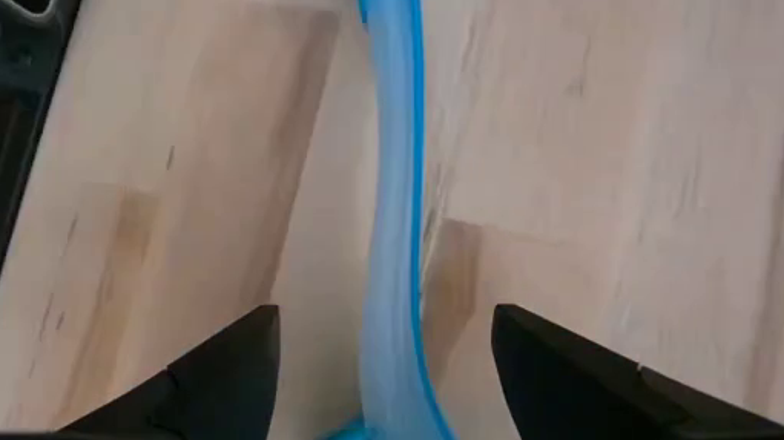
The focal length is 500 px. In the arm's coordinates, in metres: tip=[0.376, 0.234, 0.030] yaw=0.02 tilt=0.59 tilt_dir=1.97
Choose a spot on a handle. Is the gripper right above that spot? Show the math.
Handle: pixel (392, 270)
Going straight down, the gripper lands at: (405, 322)
Offset right in the image ≈ -0.004 m
Offset up in the image ≈ 0.013 m
Image right, in the arm's axes = (cos(yaw), sin(yaw)) = (cos(0.02), sin(0.02)) = (1.000, 0.020)
Image up, in the arm's axes = (-sin(yaw), cos(yaw)) = (-0.020, 1.000)
Move = offset right * image right + offset up * image up = -0.004 * (1.000, 0.020) + 0.013 * (-0.020, 1.000) = (-0.004, 0.013) m
New position = tip + move = (0.376, 0.234) + (-0.004, 0.013) = (0.372, 0.247) m
Distance to move = sqrt((-0.004)^2 + 0.013^2) = 0.014 m
Lined up (within 0.02 m)? 0.014 < 0.02, so yes
